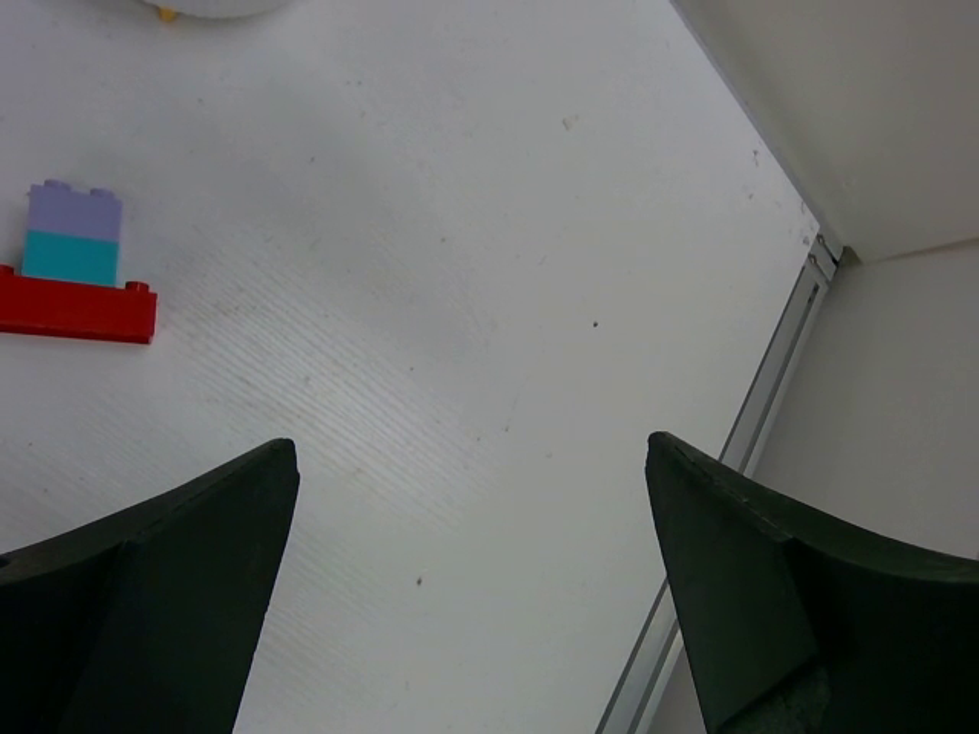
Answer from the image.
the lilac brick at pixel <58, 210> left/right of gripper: left
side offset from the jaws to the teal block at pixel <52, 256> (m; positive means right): -0.172
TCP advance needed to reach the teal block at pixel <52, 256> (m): 0.111
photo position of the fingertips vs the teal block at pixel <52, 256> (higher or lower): lower
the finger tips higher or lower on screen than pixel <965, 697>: higher
